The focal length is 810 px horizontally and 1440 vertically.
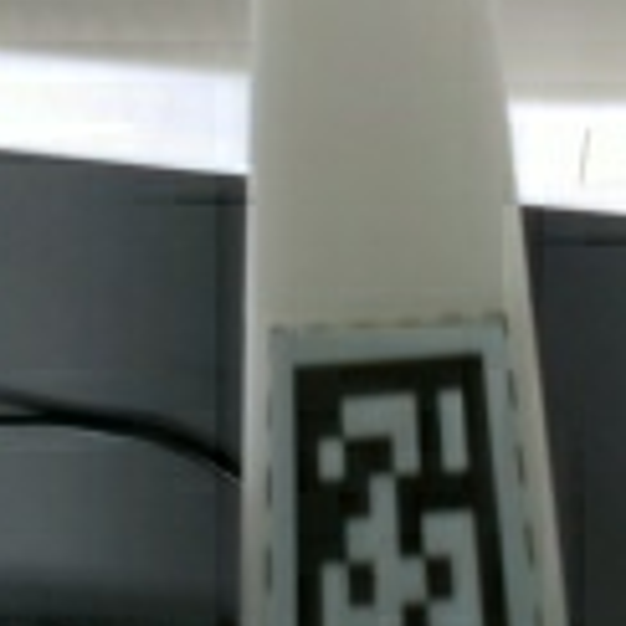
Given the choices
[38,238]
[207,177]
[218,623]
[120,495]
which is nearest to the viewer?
[207,177]

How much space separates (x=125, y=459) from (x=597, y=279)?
199 millimetres

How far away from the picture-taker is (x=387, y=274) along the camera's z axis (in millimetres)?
81

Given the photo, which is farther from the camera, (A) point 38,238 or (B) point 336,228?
(A) point 38,238

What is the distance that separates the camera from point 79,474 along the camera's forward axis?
36.1cm

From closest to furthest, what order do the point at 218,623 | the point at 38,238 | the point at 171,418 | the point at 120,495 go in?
the point at 38,238, the point at 171,418, the point at 120,495, the point at 218,623

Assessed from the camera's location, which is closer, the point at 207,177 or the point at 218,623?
the point at 207,177

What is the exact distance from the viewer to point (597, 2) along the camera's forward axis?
19.2 cm

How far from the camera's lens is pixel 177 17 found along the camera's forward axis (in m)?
0.20

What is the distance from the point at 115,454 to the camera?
0.35 metres

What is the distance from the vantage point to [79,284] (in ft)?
0.97

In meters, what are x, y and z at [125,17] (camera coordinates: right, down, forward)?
(-0.046, -0.041, 0.201)

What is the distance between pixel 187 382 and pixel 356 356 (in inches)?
9.66

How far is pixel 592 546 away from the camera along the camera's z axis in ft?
1.10

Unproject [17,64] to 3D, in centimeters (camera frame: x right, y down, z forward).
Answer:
(-7.2, -3.4, 20.0)

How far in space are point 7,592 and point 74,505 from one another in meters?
0.08

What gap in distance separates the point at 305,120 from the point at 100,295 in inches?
8.83

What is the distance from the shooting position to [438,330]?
0.08 m

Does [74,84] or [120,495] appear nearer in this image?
[74,84]

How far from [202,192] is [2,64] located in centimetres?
7.4

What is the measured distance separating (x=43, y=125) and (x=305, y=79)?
0.14 m

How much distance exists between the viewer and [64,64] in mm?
199

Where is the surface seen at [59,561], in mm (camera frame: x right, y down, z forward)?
(-124, 68, 406)
